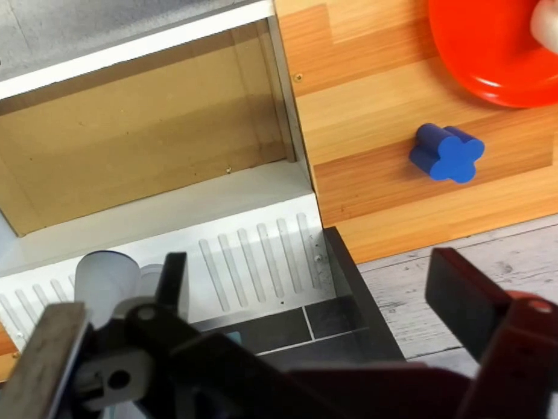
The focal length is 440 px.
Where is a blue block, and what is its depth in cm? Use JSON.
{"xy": [449, 154], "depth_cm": 32.9}
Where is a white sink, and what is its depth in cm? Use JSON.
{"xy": [87, 66], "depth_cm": 33.7}
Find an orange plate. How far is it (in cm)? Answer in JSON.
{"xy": [500, 69], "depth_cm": 33.1}
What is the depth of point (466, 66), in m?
0.328
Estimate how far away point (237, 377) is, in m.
0.084
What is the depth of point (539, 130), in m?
0.362
